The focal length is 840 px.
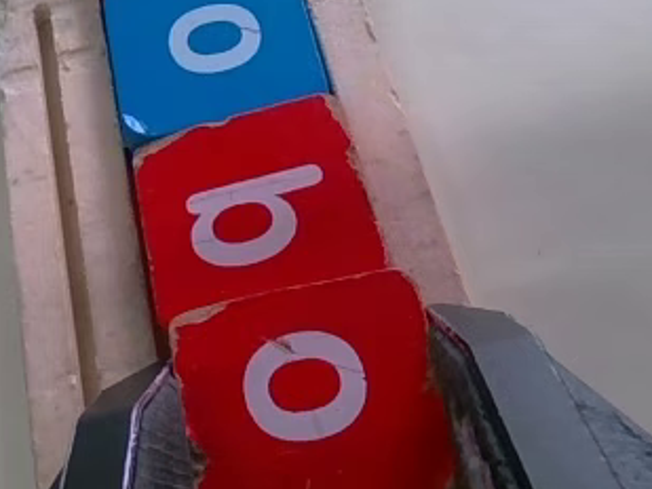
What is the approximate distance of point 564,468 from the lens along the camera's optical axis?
0.066 meters

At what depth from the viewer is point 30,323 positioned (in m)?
0.105

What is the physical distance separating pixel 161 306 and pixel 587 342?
0.185ft

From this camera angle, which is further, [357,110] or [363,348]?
[357,110]

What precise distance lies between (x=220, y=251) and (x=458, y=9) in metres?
0.063

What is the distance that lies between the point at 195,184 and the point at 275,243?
0.046 ft

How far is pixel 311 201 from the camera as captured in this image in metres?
0.111

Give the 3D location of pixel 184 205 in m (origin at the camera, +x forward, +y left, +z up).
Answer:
(0.111, 0.019, 0.005)

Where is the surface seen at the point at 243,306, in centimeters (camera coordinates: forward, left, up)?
(9.6, 1.0, -0.7)

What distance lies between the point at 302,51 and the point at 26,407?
0.063 metres

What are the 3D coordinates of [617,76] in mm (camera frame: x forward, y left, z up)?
(136, -44, 25)

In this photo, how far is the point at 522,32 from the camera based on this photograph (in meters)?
0.140

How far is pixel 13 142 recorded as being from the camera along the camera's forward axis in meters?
0.120

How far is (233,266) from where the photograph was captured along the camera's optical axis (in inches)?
4.20

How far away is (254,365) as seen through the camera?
92mm

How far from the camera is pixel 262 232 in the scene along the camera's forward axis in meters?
0.109

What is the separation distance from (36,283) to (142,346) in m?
0.017

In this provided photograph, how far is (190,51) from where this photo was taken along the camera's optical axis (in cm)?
12.2

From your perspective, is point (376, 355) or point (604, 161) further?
point (604, 161)
